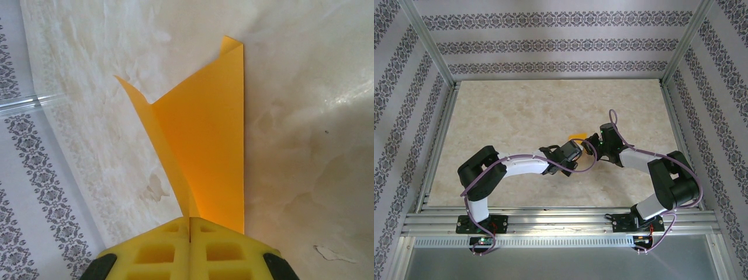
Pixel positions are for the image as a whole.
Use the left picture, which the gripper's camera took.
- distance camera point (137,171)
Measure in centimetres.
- 25.7 centimetres
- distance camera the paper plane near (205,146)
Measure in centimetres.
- 14.3 centimetres
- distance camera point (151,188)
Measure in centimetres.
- 24.1 centimetres
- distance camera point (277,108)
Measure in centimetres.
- 10.1 centimetres
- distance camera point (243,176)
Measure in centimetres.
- 13.0 centimetres
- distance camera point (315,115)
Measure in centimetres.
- 8.9 centimetres
